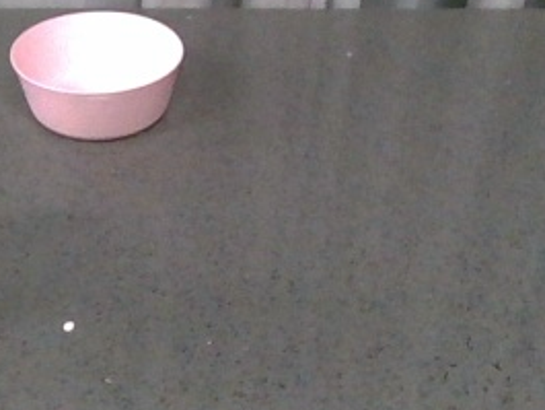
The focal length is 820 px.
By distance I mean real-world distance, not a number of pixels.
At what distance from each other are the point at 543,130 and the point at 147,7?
1.150 ft

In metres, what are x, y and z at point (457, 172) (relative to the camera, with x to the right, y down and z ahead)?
(0.118, -0.022, 0.552)

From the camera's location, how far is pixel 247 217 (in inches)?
19.44

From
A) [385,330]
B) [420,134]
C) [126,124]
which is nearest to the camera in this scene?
[385,330]

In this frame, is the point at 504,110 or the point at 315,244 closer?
the point at 315,244

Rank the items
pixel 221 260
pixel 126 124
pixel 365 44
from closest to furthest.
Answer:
pixel 221 260 → pixel 126 124 → pixel 365 44

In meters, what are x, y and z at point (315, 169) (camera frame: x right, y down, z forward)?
(0.027, -0.023, 0.540)

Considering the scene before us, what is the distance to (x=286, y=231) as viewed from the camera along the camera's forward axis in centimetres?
48.7

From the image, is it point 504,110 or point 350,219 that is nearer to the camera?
point 350,219

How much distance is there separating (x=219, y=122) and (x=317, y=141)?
0.230ft

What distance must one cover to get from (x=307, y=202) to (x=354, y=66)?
194mm

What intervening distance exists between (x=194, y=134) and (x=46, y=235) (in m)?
0.141

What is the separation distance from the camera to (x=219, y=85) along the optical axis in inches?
24.55

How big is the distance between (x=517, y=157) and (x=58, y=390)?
346 millimetres

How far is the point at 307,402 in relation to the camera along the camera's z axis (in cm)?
39.0

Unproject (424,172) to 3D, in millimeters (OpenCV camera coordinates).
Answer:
(97, -22, 549)

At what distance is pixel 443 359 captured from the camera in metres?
0.420

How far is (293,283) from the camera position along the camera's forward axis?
0.453 meters

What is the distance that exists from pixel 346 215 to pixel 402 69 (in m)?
0.207

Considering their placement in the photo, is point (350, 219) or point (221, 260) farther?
point (350, 219)

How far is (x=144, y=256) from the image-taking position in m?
0.459

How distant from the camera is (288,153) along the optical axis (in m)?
0.553

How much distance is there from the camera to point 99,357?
15.61 inches
